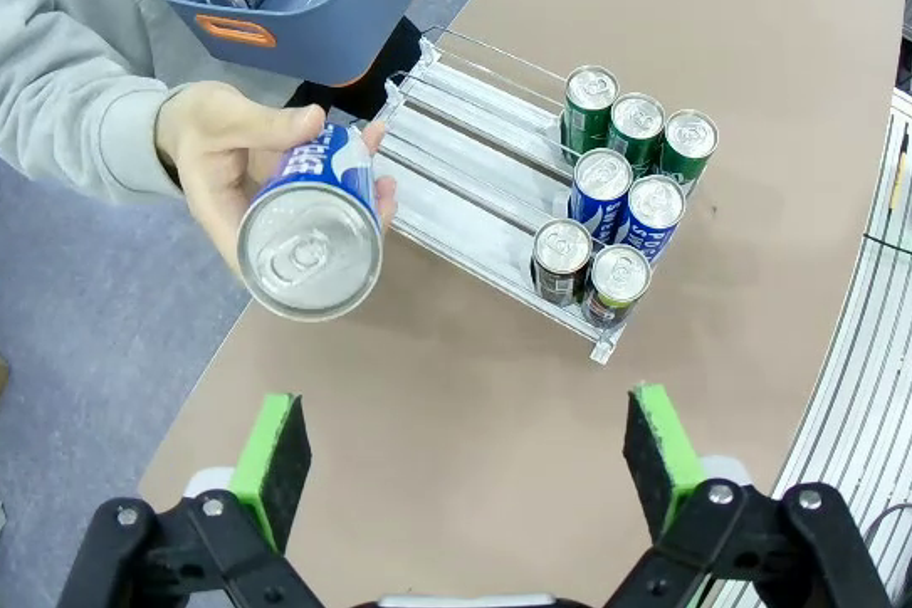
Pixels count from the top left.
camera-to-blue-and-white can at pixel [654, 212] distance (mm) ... 504
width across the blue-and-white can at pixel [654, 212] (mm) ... 48
